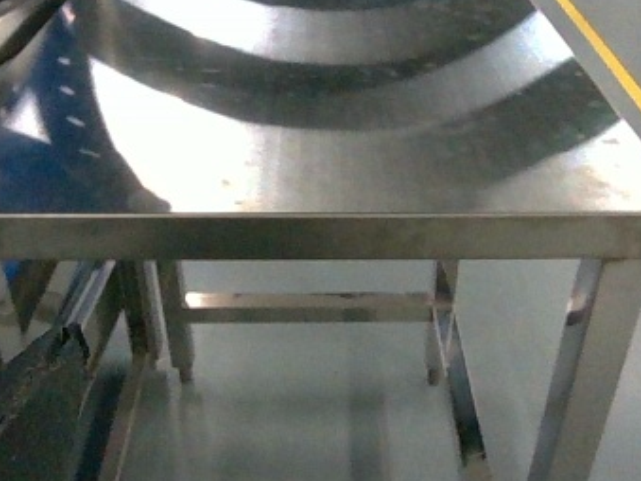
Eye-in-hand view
The distance from the camera to the square steel table at (286, 218) comes out to 50.6 centimeters.
The spot at (233, 137) is at a depth of 59.9 centimeters.
Seen from the camera, the spot at (551, 42) lies at a depth of 75.9 centimeters.
From the camera's viewpoint, the farther of the spot at (486, 63) and the spot at (169, 438) is the spot at (169, 438).
